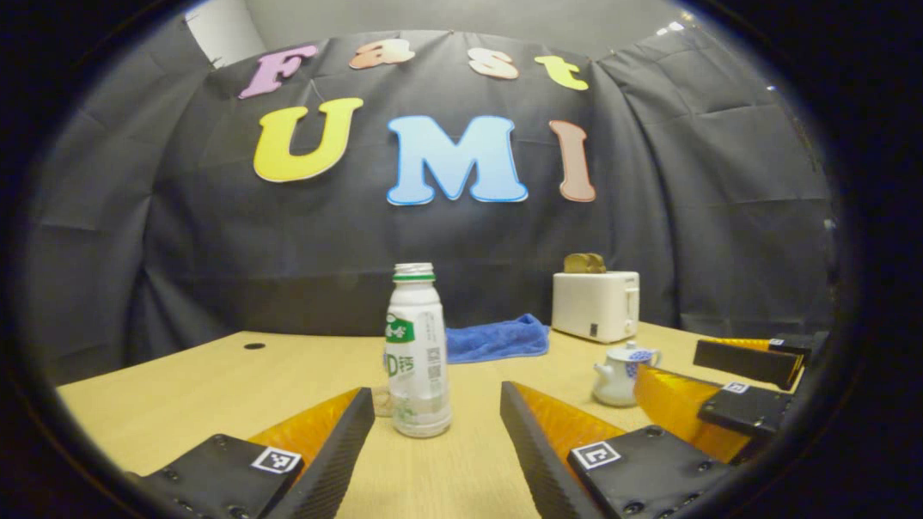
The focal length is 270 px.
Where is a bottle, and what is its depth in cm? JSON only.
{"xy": [417, 381], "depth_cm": 23.9}
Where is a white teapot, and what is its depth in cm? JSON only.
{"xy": [616, 381], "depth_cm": 25.1}
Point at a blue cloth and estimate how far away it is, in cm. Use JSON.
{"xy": [513, 338], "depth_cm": 56.2}
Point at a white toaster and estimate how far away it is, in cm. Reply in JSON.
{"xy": [596, 297], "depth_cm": 53.6}
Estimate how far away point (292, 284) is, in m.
0.70
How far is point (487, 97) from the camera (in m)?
0.71
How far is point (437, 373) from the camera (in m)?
0.24
